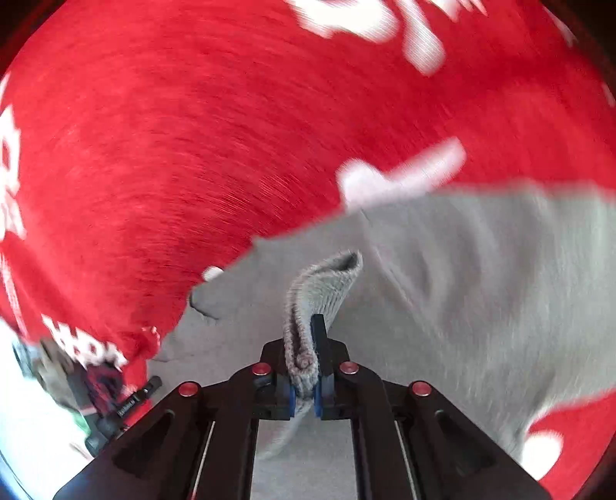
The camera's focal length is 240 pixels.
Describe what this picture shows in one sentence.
A black gripper is pinching a fold of grey ribbed fabric that lies on a red cloth with white markings.
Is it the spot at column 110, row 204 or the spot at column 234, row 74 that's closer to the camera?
The spot at column 234, row 74 is in front.
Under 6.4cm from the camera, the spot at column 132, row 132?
nope
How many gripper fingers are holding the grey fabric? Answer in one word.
Two
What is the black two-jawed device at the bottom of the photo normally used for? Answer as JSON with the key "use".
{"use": "gripping and picking up objects"}
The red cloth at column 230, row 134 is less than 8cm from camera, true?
nope
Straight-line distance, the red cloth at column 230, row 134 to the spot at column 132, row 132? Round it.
Roughly 8cm.
